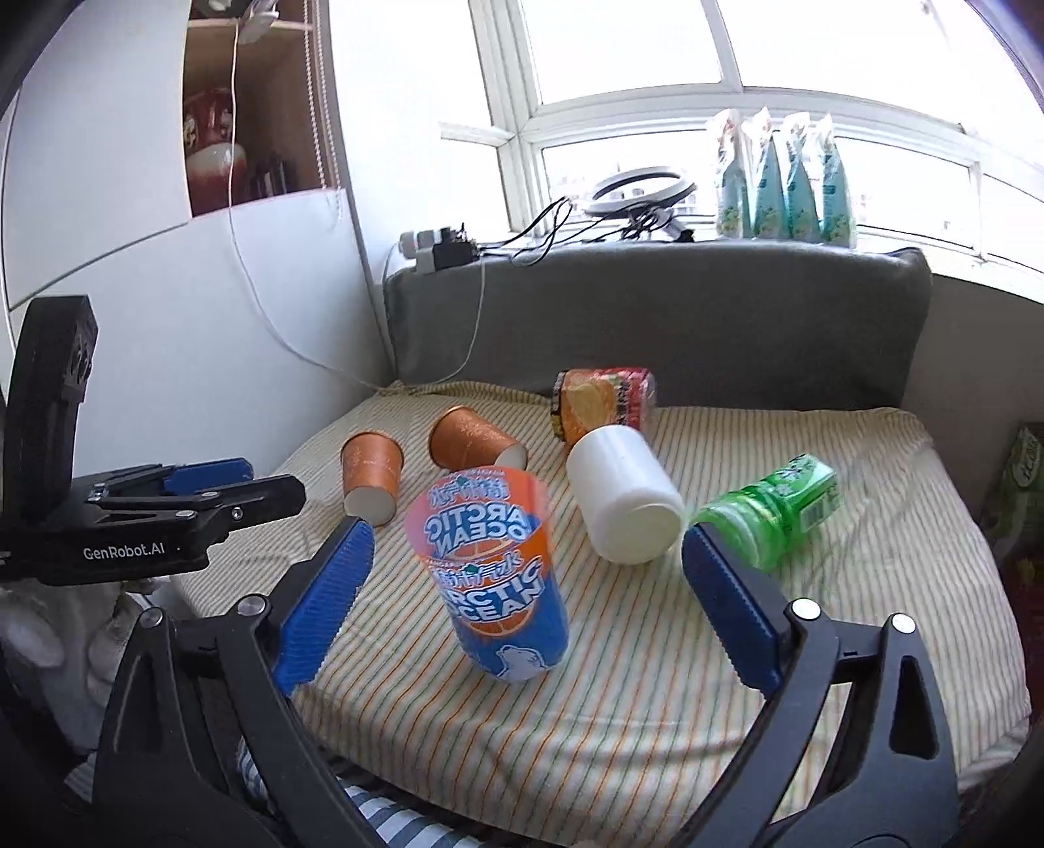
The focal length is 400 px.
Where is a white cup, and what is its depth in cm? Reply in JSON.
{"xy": [624, 503], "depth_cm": 24.5}
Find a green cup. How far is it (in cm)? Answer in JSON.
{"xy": [770, 509], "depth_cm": 21.0}
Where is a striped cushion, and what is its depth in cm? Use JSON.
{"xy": [718, 685], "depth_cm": 16.7}
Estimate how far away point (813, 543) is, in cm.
23.4
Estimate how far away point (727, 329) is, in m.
0.43
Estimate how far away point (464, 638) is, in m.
0.18
